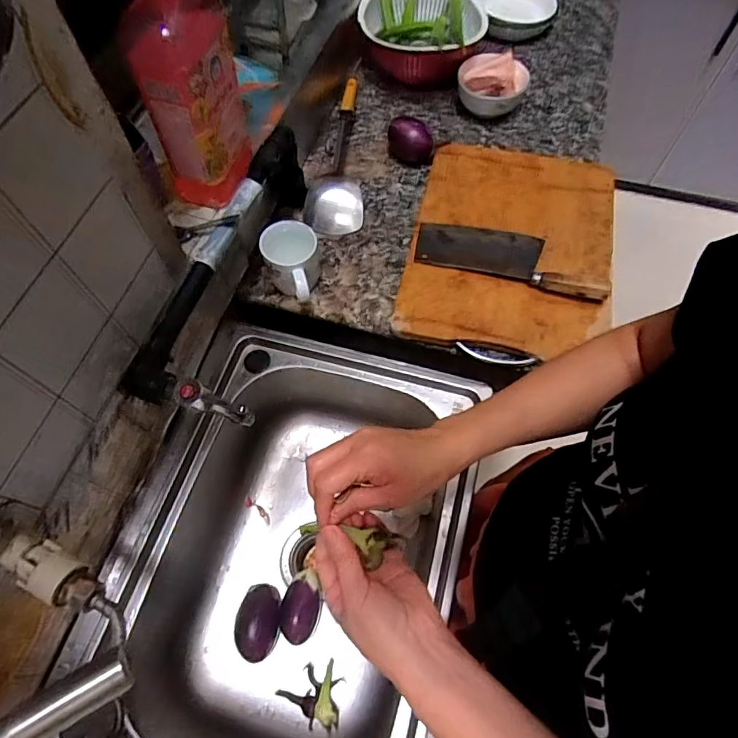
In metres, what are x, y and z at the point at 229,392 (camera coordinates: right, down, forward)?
(-0.189, 0.032, 0.646)

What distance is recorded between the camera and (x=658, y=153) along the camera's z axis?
1.572 metres

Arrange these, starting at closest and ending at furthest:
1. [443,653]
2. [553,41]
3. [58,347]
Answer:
[443,653] < [58,347] < [553,41]

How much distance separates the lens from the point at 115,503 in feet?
1.815

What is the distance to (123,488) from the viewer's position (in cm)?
56.3

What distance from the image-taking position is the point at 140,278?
19.43 inches

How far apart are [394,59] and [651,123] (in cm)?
109.4

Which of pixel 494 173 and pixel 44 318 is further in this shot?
pixel 494 173

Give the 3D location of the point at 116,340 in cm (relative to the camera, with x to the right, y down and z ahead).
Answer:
(-25.5, -2.9, 48.3)

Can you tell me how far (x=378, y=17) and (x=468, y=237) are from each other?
528 mm

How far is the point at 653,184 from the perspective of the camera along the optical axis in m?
1.658

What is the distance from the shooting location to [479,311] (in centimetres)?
66.2

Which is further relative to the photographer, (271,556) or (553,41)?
(553,41)

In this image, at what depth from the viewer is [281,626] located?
2.163ft

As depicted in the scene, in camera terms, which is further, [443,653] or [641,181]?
[641,181]

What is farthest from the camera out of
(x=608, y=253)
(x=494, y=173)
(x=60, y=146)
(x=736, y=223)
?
(x=736, y=223)

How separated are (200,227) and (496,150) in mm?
514

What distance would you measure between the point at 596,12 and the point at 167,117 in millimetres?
981

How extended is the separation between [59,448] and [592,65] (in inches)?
43.15

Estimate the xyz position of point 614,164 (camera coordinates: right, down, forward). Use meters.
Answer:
(0.824, -0.687, 1.606)

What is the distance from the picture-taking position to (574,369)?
1.289 feet

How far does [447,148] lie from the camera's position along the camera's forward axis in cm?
80.1

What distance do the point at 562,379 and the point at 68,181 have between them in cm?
43.0
